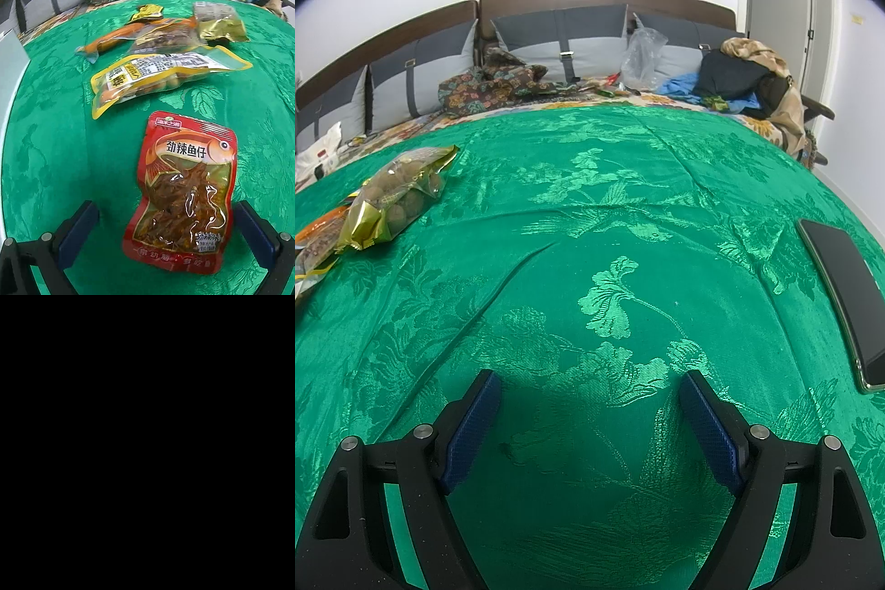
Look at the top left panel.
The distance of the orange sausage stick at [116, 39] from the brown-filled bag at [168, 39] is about three inches.
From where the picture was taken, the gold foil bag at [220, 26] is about six inches away.
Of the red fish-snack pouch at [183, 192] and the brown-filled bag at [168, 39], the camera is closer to the red fish-snack pouch.
